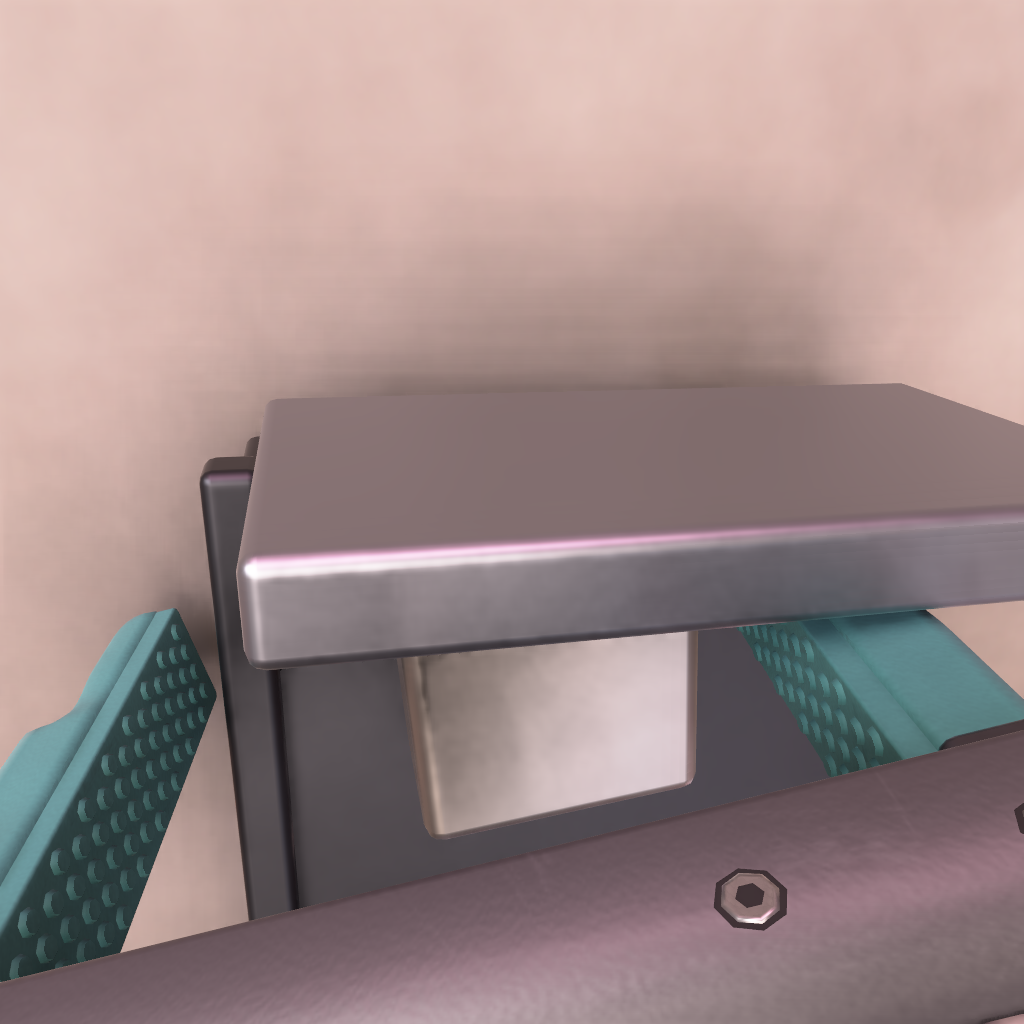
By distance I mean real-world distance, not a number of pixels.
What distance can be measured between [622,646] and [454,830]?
3.9 cm

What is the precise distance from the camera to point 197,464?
15.0 centimetres

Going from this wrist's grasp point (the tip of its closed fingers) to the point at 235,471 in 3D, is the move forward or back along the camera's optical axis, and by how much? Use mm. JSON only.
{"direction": "back", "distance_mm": 26}

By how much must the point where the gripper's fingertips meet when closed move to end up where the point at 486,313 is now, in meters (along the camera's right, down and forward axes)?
(0.007, -0.050, 0.000)

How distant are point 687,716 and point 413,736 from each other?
0.043 meters

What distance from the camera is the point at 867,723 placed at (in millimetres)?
88

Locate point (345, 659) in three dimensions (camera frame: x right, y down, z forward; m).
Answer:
(-0.016, 0.014, 0.079)

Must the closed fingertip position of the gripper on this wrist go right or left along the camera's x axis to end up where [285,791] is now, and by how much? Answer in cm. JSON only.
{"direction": "left", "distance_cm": 2.8}

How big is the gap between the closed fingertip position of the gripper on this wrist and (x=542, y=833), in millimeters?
57

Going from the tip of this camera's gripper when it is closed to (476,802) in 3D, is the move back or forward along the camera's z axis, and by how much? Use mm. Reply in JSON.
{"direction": "back", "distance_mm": 24}

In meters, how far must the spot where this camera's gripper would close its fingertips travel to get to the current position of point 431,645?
0.072

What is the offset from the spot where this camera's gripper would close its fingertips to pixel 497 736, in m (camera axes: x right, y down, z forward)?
(0.010, 0.019, -0.027)

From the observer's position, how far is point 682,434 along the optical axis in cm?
11.3

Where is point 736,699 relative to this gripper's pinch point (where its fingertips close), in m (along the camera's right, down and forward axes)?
(0.057, 0.024, 0.017)

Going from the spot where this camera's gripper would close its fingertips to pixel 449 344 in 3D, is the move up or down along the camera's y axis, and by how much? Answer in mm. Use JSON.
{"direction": "up", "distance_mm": 44}

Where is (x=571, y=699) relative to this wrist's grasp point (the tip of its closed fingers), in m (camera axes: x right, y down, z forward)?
(0.021, 0.014, -0.027)

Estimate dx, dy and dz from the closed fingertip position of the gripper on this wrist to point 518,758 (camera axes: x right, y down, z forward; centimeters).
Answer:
(1.3, 2.3, -2.5)

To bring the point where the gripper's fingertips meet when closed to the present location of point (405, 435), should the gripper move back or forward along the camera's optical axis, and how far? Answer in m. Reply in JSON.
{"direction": "back", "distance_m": 0.042}

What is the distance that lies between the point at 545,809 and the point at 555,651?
2.8cm

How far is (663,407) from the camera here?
127mm
